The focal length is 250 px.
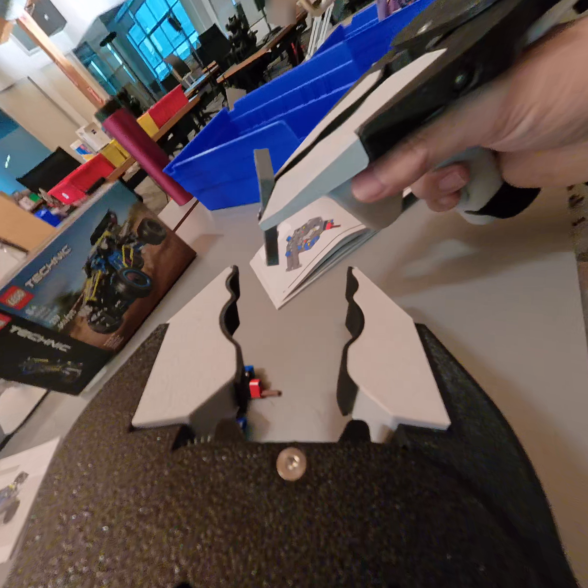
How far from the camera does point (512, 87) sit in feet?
0.306

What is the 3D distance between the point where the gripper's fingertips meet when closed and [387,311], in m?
0.069

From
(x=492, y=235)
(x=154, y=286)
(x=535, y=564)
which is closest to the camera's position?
(x=535, y=564)

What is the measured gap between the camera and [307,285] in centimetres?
25.7

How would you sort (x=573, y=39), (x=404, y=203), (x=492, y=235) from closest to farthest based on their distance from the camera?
(x=573, y=39), (x=492, y=235), (x=404, y=203)

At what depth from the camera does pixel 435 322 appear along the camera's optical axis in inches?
6.96

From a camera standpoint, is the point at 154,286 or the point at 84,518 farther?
the point at 154,286

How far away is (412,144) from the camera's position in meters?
0.106

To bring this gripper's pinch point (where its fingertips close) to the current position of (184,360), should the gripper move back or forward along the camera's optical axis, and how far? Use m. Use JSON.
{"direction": "back", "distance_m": 0.076}

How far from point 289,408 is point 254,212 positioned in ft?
1.043

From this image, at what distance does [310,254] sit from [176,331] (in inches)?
7.39

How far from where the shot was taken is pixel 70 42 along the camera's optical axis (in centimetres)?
489.6

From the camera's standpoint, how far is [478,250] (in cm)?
19.1

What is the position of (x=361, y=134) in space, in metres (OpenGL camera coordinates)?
(0.027, 0.065, -0.100)

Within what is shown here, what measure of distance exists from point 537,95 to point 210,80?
4.929 metres

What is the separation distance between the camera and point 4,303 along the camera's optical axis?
0.264 meters

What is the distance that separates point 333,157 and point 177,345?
0.099 m

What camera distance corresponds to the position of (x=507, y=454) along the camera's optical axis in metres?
0.055

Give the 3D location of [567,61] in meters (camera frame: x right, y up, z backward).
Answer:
(0.097, 0.083, -0.088)

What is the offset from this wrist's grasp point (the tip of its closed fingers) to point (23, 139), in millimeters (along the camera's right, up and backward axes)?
(-5413, 3077, -4783)

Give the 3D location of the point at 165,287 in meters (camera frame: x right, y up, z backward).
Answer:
(-0.200, 0.010, -0.384)

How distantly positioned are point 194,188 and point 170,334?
44.0 cm

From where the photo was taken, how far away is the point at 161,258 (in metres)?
0.372

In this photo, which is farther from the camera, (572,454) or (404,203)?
(404,203)

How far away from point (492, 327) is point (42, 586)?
0.678 feet

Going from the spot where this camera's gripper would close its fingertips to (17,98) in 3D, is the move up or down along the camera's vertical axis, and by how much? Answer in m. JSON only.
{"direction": "up", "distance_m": 3.830}

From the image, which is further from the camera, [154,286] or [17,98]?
[17,98]
